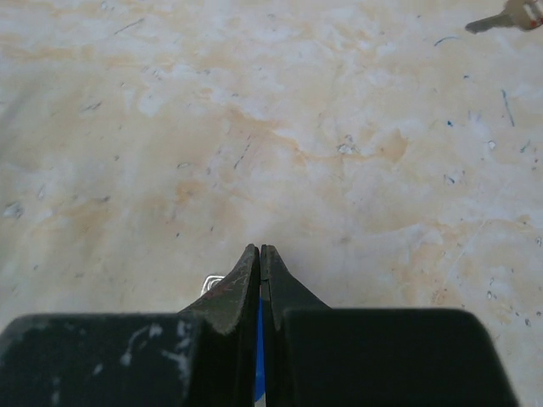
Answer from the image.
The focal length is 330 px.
What's the 3D distance the point at column 454, row 231 to the point at column 50, row 265? Give it in m.
The point at column 50, row 265 lies at a distance from the point at column 454, row 231 of about 0.198 m.
What distance is the point at column 29, row 184 from the camera at? Give it in m.
The distance from the camera to the point at column 29, row 184 is 0.165 m.
Which is the closer of the two, the point at column 50, row 265 or the point at column 141, row 17?
Of the point at column 50, row 265 and the point at column 141, row 17, the lower depth value goes to the point at column 50, row 265.
Would you say the point at column 165, row 362 or the point at column 454, row 231 is farther from the camera?
In this photo, of the point at column 165, row 362 and the point at column 454, row 231, the more distant one is the point at column 454, row 231.
Can you see whether the point at column 454, row 25 or the point at column 428, row 288 is farther from the camera?
Given the point at column 454, row 25 and the point at column 428, row 288, the farther one from the lens is the point at column 454, row 25.
Using depth, how far is the point at column 141, row 17 from the point at column 29, row 184? Give it in m.
In the real scene, the point at column 141, row 17 and the point at column 29, row 184 are separated by 0.115 m, point to point.
